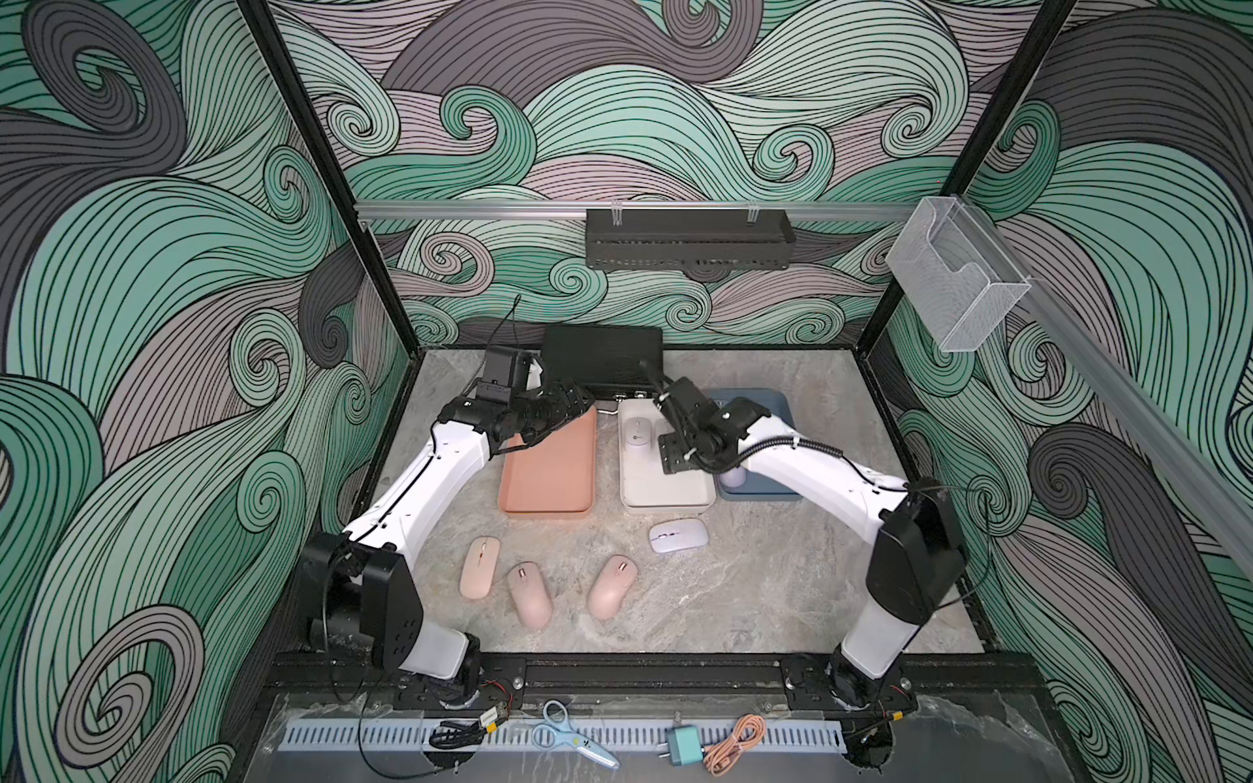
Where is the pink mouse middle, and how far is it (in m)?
(528, 584), 0.826 m
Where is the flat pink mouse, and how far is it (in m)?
(481, 564), 0.858 m
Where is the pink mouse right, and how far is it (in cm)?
(606, 596), 82.2 cm
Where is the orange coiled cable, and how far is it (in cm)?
(722, 757), 66.6 cm
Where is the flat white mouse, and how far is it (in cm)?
(665, 535), 89.0 cm
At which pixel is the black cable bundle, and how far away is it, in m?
(452, 733), 0.736 m
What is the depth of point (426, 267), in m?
1.106
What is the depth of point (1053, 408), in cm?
74.1
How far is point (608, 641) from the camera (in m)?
0.796
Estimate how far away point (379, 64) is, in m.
0.793
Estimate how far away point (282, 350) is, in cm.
80.6
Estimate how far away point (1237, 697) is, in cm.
51.9
